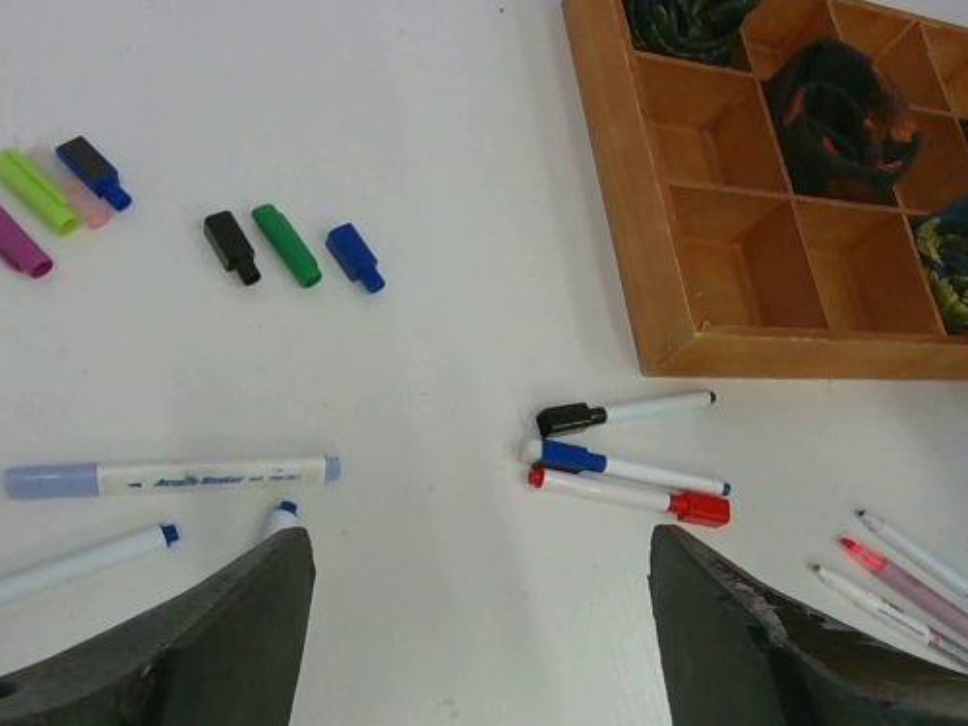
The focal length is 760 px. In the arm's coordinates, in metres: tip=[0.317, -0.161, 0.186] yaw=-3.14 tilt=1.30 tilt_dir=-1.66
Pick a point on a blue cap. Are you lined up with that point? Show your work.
Blue cap: pixel (72, 481)
Spot straight below the gripper: (340, 655)
Error right in the picture ≈ -0.106 m
Error up in the picture ≈ 0.056 m
Picture right, in the arm's axes = (cos(yaw), sin(yaw)) = (cos(-3.14), sin(-3.14)) = (-1.000, -0.002)
Picture up, in the arm's axes = (-sin(yaw), cos(yaw)) = (0.002, -1.000)
Move = error right * picture right + error up * picture up = -0.106 * (-1.000, -0.002) + 0.056 * (0.002, -1.000) = (0.106, -0.056) m
Goal = tip + move = (0.317, -0.161) + (0.106, -0.056) = (0.423, -0.217) m
Distance to move = sqrt(0.106^2 + (-0.056)^2) = 0.120 m
Lined up (within 0.02 m)? 0.120 >= 0.02, so no
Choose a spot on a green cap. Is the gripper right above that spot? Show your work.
Green cap: pixel (273, 225)
Spot straight below the gripper: (340, 655)
Error right in the picture ≈ -0.047 m
Error up in the picture ≈ 0.185 m
Picture right, in the arm's axes = (cos(yaw), sin(yaw)) = (cos(-3.14), sin(-3.14)) = (-1.000, -0.002)
Picture up, in the arm's axes = (-sin(yaw), cos(yaw)) = (0.002, -1.000)
Move = error right * picture right + error up * picture up = -0.047 * (-1.000, -0.002) + 0.185 * (0.002, -1.000) = (0.047, -0.185) m
Goal = tip + move = (0.317, -0.161) + (0.047, -0.185) = (0.364, -0.346) m
Distance to move = sqrt(0.047^2 + (-0.185)^2) = 0.191 m
Lined up (within 0.02 m)? 0.191 >= 0.02, so no
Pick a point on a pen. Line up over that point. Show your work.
Pen: pixel (868, 601)
Spot straight below the gripper: (340, 655)
Error right in the picture ≈ 0.269 m
Error up in the picture ≈ 0.037 m
Picture right, in the arm's axes = (cos(yaw), sin(yaw)) = (cos(-3.14), sin(-3.14)) = (-1.000, -0.002)
Picture up, in the arm's axes = (-sin(yaw), cos(yaw)) = (0.002, -1.000)
Move = error right * picture right + error up * picture up = 0.269 * (-1.000, -0.002) + 0.037 * (0.002, -1.000) = (-0.269, -0.038) m
Goal = tip + move = (0.317, -0.161) + (-0.269, -0.038) = (0.048, -0.199) m
Distance to move = sqrt((-0.269)^2 + (-0.038)^2) = 0.272 m
Lined up before moving (within 0.02 m)? 0.272 >= 0.02, so no
